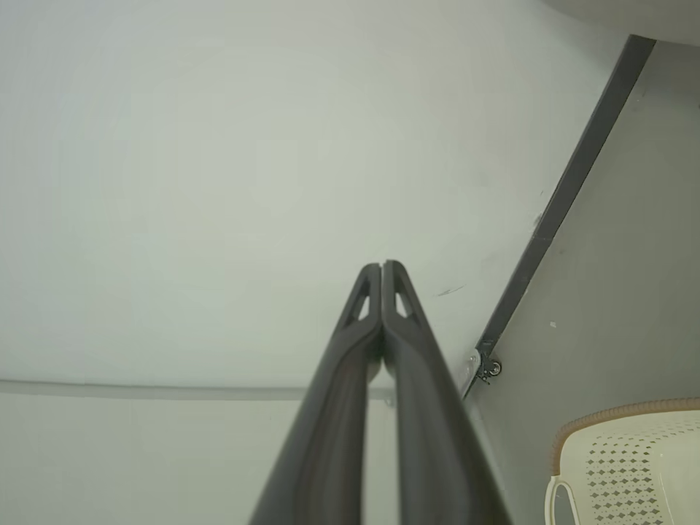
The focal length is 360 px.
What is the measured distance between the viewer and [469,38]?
0.466 meters

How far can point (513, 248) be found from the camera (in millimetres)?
699

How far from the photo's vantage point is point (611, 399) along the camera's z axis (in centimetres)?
53.5

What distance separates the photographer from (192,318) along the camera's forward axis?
0.743 metres

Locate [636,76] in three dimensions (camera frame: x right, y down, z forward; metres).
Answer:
(0.429, -0.278, 0.508)

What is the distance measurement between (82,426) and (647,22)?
1.120 meters

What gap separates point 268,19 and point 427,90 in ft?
0.742

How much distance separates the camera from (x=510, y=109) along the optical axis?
1.733ft

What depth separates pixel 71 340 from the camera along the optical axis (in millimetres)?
752

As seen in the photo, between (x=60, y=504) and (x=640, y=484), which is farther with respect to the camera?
(x=60, y=504)

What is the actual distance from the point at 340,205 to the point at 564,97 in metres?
0.382

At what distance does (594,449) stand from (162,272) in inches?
28.51

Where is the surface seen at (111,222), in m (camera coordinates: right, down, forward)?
(-0.387, -0.066, 0.594)

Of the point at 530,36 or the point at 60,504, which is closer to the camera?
the point at 530,36

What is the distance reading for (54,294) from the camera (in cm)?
67.7

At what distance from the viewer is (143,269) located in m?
0.658

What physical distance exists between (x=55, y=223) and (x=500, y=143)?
0.725 m

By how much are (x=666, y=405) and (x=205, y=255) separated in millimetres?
659

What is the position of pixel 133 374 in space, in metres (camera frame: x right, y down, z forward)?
(-0.495, 0.256, 0.835)

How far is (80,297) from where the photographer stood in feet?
2.247

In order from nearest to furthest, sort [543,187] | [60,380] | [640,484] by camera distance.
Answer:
1. [640,484]
2. [543,187]
3. [60,380]

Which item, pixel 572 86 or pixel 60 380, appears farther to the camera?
pixel 60 380

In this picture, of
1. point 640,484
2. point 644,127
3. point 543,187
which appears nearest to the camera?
point 640,484
